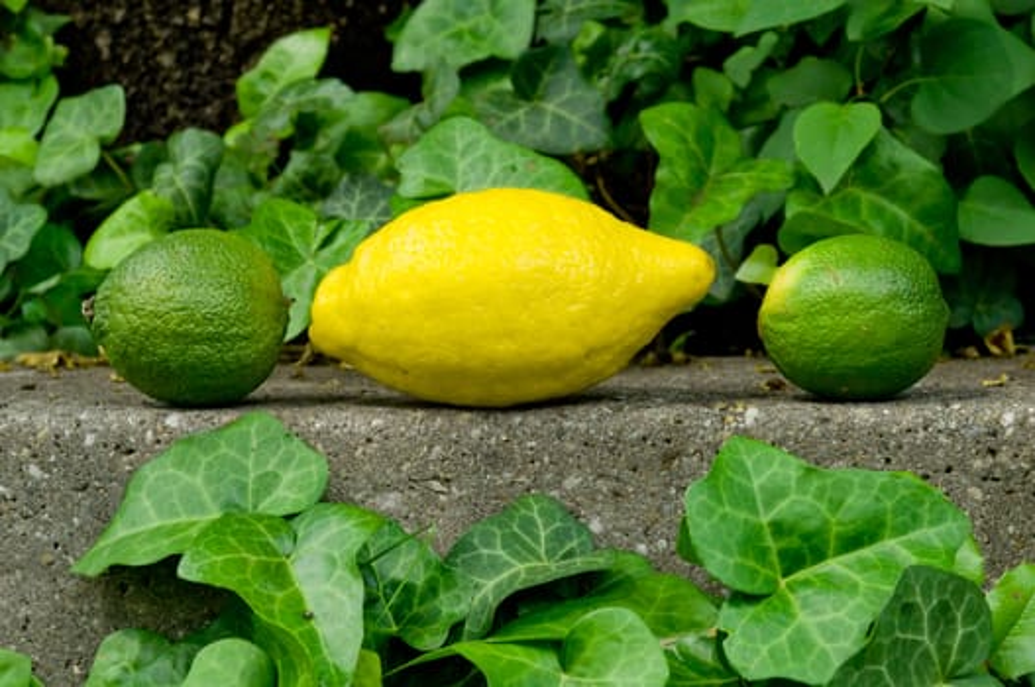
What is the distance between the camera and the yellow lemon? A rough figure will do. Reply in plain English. In this image, the depth of the yellow lemon is roughly 59 cm.
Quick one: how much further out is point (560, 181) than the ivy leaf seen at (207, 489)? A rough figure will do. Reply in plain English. From the viewpoint, point (560, 181) is farther than the ivy leaf seen at (207, 489) by approximately 12 cm.
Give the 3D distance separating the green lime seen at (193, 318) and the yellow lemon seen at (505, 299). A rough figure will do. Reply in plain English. Between the green lime seen at (193, 318) and the yellow lemon seen at (505, 299), the distance is 9 cm.
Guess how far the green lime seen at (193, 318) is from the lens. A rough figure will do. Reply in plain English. Looking through the camera, the green lime seen at (193, 318) is about 61 cm away.
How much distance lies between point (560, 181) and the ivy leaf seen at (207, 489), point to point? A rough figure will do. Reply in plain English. Going straight from point (560, 181) to the ivy leaf seen at (207, 489) covers 18 cm.
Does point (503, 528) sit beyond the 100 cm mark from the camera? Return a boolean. false
